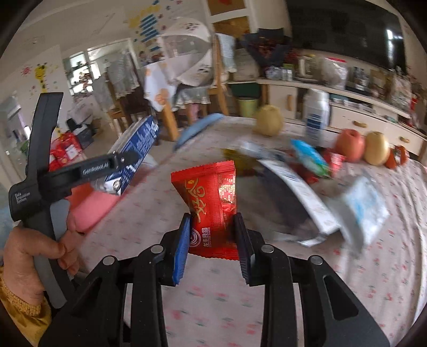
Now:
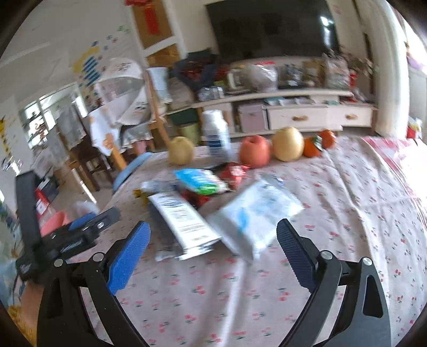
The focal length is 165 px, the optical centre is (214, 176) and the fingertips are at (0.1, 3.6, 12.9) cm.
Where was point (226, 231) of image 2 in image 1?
[345, 220]
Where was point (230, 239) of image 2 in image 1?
[347, 229]
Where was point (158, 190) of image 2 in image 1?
[263, 156]
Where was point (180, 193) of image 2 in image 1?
[289, 166]
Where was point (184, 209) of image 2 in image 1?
[302, 185]
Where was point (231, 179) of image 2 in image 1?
[329, 165]
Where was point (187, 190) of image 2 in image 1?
[300, 164]
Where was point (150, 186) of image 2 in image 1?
[252, 148]
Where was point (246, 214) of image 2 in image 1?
[360, 207]
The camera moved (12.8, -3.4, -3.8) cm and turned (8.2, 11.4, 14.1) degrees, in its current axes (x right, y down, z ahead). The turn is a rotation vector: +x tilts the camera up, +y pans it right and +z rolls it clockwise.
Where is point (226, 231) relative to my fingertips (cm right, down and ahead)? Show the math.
Same point in image 1: (345, 220)
Lens distortion: too large to triangulate
Depth by eye ≈ 21.8 cm
Right of the camera ≈ 1.7 cm
Down from the camera ≈ 7.6 cm
Offset = (right, down, depth) − fingertips = (1.7, 7.6, 21.8) − (0.1, 3.6, 12.9) = (1.6, 4.0, 8.9) cm
Between the fingers? no
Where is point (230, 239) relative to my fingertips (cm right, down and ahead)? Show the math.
Same point in image 1: (347, 229)
Lens distortion: too large to triangulate
Depth by eye ≈ 21.2 cm
Right of the camera ≈ 2.2 cm
Down from the camera ≈ 8.5 cm
Offset = (right, down, depth) − fingertips = (2.2, 8.5, 21.2) − (0.1, 3.6, 12.9) = (2.1, 4.9, 8.3) cm
Between the fingers? no
